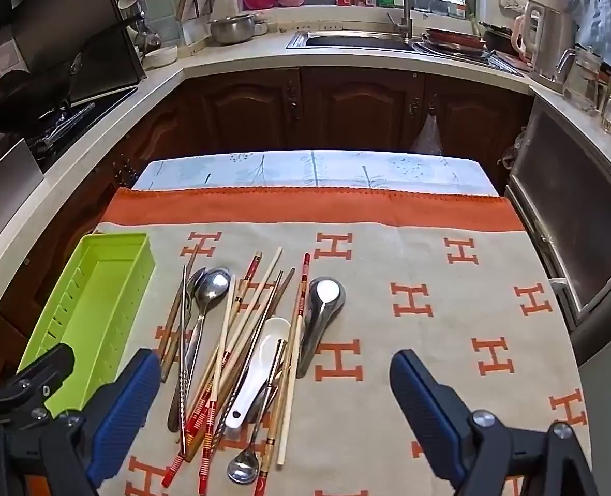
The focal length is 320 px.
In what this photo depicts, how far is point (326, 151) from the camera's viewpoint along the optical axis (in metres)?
0.571

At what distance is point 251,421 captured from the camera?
0.832 ft

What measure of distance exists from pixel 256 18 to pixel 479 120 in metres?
0.926

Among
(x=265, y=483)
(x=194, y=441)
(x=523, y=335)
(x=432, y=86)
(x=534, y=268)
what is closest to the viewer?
(x=265, y=483)

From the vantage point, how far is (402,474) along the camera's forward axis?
0.704ft

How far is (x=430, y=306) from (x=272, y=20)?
132.6cm

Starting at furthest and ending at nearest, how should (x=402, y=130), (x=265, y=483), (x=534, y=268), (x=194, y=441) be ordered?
(x=402, y=130) > (x=534, y=268) > (x=194, y=441) > (x=265, y=483)

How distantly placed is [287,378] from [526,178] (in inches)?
38.50

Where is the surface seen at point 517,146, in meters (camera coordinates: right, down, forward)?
(0.717, -0.346, 0.851)

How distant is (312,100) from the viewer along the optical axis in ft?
2.851

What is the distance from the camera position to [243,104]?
88.9 centimetres

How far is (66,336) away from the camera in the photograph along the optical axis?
304 millimetres

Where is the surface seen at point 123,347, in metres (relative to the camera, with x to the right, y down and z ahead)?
(-0.203, 0.111, 0.299)

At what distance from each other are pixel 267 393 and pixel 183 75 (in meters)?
0.905

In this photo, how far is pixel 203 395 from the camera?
0.267 m

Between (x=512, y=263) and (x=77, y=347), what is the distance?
578mm

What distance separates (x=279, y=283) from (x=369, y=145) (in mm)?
749

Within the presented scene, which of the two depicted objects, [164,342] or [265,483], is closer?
[265,483]

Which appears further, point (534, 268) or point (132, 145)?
point (132, 145)

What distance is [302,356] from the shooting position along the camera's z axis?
0.294 metres

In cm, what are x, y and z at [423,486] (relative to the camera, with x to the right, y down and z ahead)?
(11.0, 20.4, 20.3)

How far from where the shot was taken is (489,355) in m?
0.287

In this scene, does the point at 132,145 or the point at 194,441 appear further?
the point at 132,145
